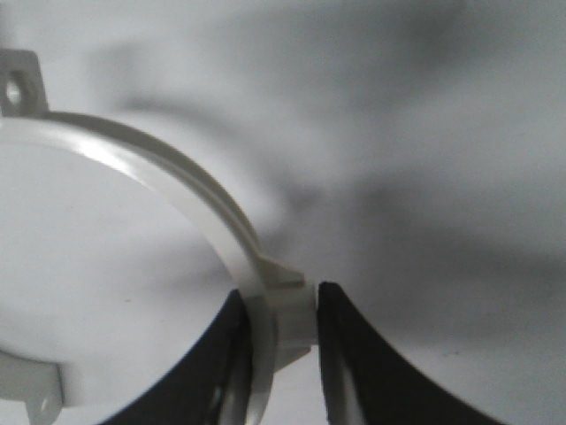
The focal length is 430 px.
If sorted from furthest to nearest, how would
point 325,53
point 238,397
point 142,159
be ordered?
point 325,53 → point 142,159 → point 238,397

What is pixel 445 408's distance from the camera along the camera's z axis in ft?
0.204

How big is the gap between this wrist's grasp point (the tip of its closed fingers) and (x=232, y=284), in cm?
5.3

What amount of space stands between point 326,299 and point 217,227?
0.102 ft

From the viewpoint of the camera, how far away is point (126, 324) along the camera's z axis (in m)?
0.168

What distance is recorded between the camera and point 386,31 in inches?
5.44

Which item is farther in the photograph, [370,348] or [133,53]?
[133,53]

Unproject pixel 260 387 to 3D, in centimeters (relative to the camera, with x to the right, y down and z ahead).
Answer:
(-0.4, 3.5, 8.4)

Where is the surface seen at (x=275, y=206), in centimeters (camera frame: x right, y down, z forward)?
(-0.2, 0.2, 15.5)

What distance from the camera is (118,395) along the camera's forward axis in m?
0.176

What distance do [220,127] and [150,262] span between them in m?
0.057

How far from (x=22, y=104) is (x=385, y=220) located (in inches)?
4.47

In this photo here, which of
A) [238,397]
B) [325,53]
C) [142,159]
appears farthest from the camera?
[325,53]

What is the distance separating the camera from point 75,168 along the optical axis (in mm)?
156

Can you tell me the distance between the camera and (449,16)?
5.35 inches

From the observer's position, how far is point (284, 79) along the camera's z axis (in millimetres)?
143

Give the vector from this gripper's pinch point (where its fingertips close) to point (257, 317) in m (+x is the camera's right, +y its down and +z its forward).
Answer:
(-0.008, -0.006, -0.018)

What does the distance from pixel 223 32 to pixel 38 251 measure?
10.5cm

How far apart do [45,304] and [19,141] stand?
3.45 inches

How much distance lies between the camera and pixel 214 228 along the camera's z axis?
4.07 inches

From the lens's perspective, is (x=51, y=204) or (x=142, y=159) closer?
(x=142, y=159)

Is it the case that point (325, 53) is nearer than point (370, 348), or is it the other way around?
point (370, 348)

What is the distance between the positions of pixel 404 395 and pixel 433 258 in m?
0.097

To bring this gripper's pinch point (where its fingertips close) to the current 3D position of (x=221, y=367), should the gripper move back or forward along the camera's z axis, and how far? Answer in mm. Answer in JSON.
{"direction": "back", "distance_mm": 39}

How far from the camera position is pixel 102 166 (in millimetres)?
154

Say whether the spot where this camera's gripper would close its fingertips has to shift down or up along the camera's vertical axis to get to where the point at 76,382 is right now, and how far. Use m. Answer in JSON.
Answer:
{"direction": "down", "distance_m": 0.040}

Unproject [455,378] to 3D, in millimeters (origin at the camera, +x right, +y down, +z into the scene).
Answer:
(67, 67, 167)
